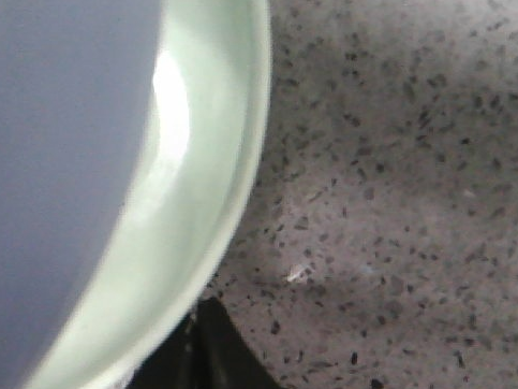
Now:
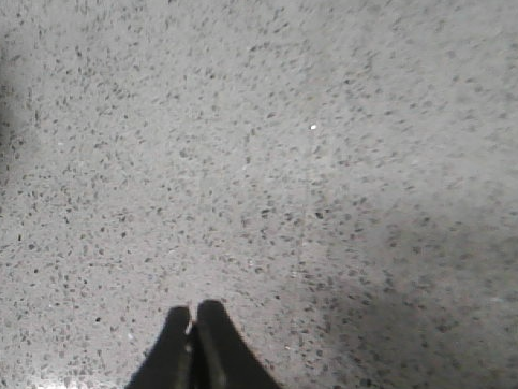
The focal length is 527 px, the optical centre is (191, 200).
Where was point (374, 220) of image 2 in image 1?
out of view
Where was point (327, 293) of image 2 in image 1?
out of view
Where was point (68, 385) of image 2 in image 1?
out of view
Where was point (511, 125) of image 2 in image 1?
out of view
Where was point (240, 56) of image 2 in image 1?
out of view
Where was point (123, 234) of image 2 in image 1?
out of view
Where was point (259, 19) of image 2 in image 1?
out of view
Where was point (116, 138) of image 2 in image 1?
out of view
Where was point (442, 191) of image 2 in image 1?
out of view
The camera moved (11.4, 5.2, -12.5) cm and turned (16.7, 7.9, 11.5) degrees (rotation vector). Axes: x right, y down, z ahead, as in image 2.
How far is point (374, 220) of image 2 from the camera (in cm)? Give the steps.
Same point in image 1: out of view, so can't triangulate
Depth by eye ≈ 21.2 cm
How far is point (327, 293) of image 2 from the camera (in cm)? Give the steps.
Same point in image 1: out of view, so can't triangulate
Depth by eye ≈ 20.8 cm
